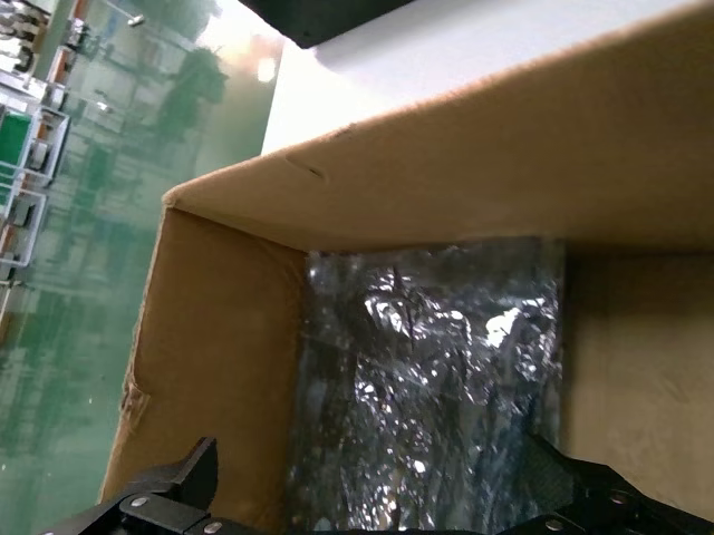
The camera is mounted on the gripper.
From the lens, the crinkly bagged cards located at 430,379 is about 23.5cm away.
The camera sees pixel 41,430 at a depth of 326.8cm.
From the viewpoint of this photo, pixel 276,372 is 28.9cm away.
